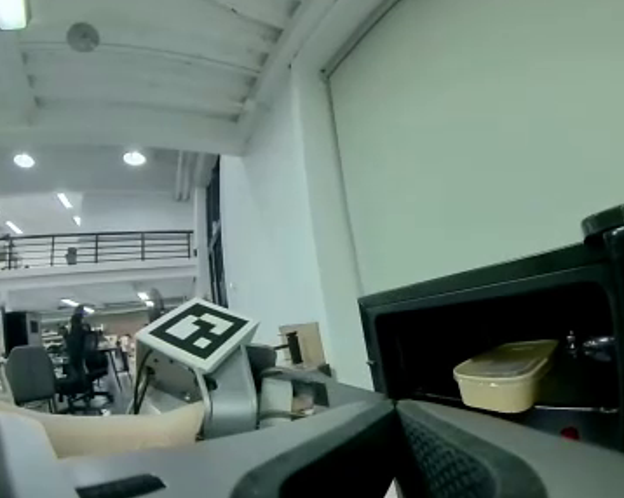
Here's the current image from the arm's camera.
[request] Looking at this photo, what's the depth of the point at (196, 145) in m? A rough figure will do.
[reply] 2.5m
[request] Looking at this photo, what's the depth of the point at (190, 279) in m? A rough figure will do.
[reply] 6.0m
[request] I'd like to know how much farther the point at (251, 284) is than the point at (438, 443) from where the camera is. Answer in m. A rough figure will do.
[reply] 2.2m
